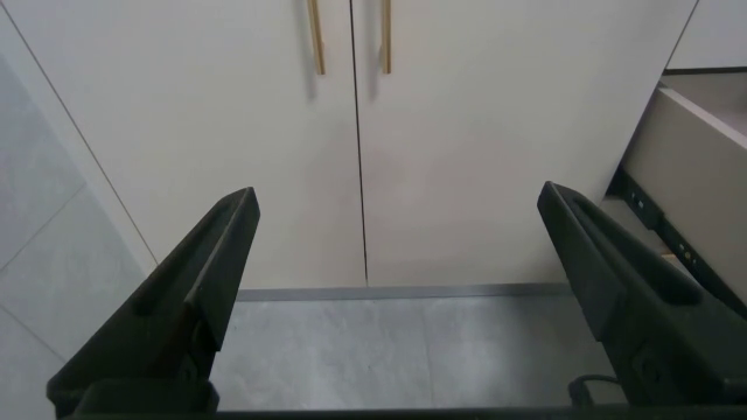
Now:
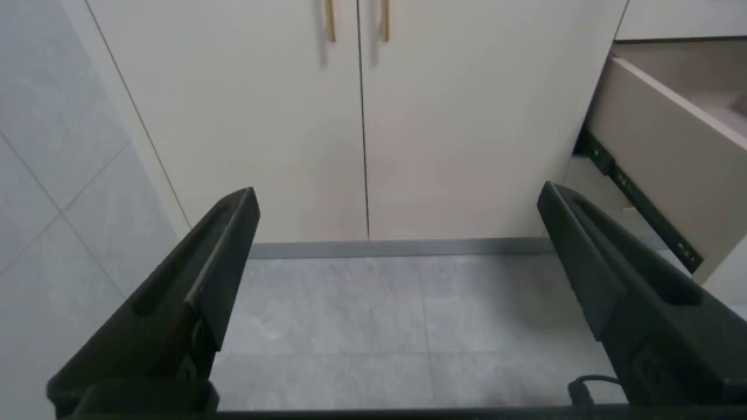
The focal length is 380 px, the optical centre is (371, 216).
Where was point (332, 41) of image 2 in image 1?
[321, 72]
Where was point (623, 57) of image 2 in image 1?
[673, 88]
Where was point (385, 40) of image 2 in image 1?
[386, 72]
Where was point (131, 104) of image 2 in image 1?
[82, 143]
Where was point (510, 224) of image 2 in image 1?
[528, 269]
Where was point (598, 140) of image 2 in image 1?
[641, 188]
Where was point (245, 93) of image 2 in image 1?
[219, 131]
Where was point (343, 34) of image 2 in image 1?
[335, 62]
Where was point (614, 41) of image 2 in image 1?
[665, 70]
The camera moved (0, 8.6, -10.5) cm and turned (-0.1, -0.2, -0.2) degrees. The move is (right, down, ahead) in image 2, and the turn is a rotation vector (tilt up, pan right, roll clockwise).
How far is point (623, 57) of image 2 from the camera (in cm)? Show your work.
Match in image 1: (673, 88)
Lens distortion: too large to triangulate
Depth by eye ≈ 60.7 cm
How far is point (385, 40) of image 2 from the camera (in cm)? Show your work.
Match in image 1: (386, 72)
Lens distortion: small
With the camera's turn undone = (386, 72) rotated by (0.1, 0.2, 0.2) degrees = (388, 71)
Parallax in y = 71 - 40 = 31 px
Pixels from centre = 71 - 216 = -145 px
Depth = (focal length * move down - pixels from centre * move ahead) / parallax = (380 * 8.6 - (-145) * (-10.5)) / 31 = (3268 - 1522.5) / 31 = 1745.5 / 31 = 56.3 cm
